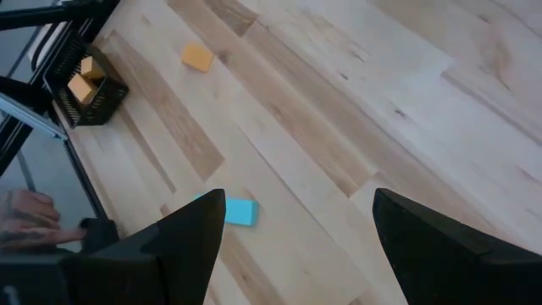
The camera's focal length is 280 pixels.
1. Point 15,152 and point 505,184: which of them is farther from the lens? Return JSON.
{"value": "point 15,152"}
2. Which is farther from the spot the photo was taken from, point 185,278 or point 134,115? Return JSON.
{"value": "point 134,115"}
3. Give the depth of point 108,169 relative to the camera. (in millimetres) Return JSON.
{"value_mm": 477}
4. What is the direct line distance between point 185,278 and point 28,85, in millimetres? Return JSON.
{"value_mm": 683}
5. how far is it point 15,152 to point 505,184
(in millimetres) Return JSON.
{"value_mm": 868}
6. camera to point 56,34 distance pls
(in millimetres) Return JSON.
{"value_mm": 527}
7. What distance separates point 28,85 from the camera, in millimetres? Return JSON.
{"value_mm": 541}
